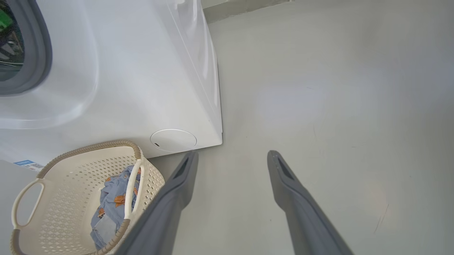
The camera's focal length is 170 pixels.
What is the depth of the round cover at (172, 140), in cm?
41.7
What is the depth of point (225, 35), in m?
0.765
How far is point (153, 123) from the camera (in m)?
0.354
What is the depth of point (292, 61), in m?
0.580
